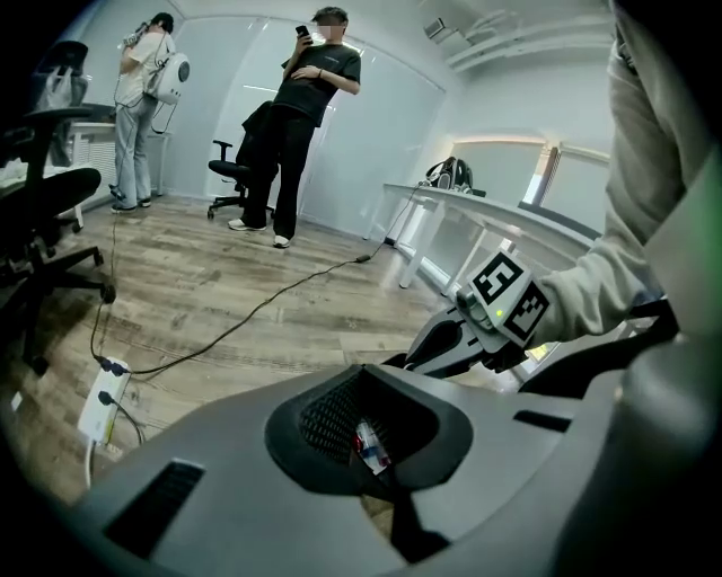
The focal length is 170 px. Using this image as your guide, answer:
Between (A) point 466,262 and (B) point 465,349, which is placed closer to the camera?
(B) point 465,349

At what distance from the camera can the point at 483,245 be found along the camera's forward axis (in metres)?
1.332

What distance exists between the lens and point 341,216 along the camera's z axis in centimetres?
202.8

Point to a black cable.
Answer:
[251,316]

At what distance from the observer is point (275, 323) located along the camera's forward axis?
1.905 ft

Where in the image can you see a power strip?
[99,398]

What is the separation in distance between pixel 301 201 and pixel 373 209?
89.3 cm

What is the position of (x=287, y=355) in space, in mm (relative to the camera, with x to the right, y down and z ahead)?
(-237, 224, 497)

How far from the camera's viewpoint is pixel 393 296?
3.636ft

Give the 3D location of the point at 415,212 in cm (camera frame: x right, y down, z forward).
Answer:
(75.6, -101.9, 219.8)

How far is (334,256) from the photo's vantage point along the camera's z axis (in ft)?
4.340

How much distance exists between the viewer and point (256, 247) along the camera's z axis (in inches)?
39.03

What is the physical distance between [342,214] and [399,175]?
0.885 metres

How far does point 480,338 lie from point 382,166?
2.211m

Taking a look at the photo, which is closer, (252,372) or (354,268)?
(252,372)

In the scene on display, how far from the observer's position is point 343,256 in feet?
4.583

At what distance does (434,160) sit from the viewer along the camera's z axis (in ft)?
6.065

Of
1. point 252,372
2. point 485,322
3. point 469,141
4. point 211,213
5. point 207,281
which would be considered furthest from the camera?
point 469,141

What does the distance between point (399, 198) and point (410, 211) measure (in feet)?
0.747
